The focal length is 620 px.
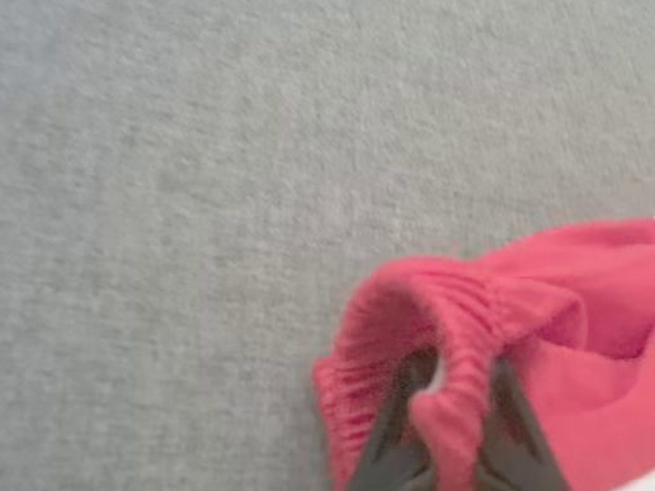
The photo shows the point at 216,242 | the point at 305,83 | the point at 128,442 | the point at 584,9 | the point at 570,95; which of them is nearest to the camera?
the point at 128,442

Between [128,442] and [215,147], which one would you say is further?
[215,147]

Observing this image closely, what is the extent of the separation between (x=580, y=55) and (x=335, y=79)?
93 millimetres

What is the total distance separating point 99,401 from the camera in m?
0.110

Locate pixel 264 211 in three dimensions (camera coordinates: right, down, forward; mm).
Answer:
(-12, -7, 135)

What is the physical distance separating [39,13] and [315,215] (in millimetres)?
69

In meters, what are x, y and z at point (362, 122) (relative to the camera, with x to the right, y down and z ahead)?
(0.009, -0.030, 0.155)

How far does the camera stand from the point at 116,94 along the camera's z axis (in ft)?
0.459

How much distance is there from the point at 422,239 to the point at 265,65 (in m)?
0.055

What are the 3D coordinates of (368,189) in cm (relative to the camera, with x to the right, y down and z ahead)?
(1.0, -1.3, 14.6)

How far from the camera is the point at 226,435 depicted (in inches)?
4.40

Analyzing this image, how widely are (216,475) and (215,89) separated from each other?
0.083m

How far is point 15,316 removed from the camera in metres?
0.113

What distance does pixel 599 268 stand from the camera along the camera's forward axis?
12.6 centimetres

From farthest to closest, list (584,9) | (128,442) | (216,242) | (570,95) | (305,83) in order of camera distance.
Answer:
(584,9)
(570,95)
(305,83)
(216,242)
(128,442)

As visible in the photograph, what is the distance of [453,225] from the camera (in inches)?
5.82

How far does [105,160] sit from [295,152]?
38 millimetres

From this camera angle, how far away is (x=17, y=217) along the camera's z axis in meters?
0.121

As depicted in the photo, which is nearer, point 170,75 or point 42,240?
point 42,240

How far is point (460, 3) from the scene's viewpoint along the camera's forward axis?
193 millimetres

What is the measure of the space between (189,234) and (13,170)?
32 mm

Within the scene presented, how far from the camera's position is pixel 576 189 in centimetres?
16.8

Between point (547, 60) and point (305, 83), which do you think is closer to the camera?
point (305, 83)
